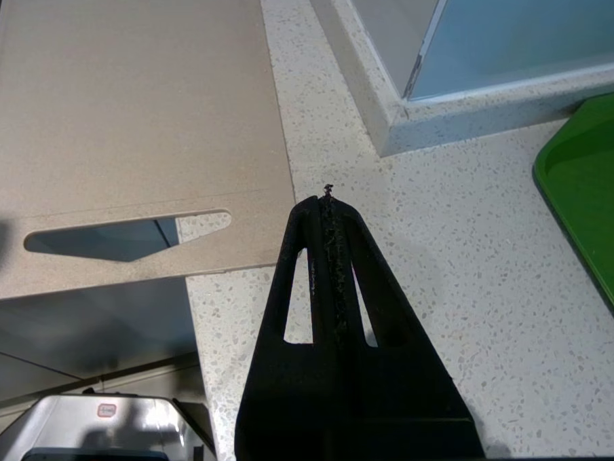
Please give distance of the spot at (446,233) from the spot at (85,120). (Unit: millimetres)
Estimated: 305mm.

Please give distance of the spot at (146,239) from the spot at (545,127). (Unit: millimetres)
Estimated: 344mm.

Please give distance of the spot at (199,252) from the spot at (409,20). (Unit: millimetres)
Estimated: 211mm.

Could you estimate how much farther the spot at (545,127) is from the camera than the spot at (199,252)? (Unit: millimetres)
71mm.

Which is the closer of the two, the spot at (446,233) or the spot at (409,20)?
The nearer one is the spot at (409,20).

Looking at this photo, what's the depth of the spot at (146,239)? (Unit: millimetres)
About 329mm from the camera.

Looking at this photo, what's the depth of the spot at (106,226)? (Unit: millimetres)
Around 318mm.

